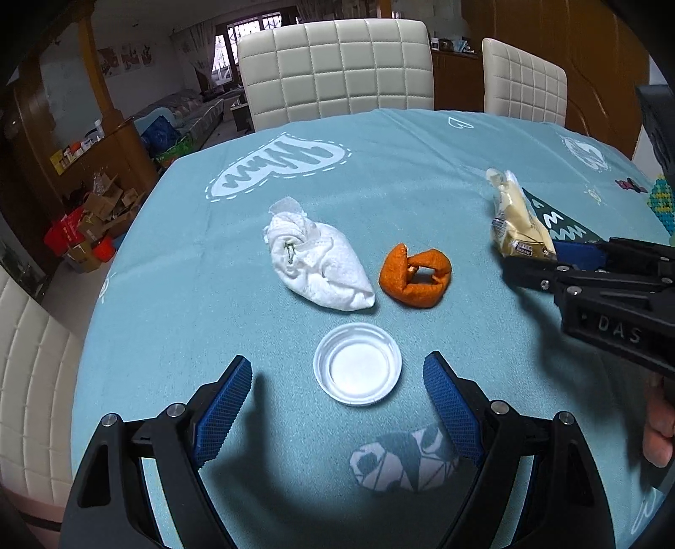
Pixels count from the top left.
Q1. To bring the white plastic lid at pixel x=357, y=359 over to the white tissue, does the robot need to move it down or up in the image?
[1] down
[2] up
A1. [2]

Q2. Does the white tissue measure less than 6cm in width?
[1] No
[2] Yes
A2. [2]

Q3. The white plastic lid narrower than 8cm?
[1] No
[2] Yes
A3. [2]

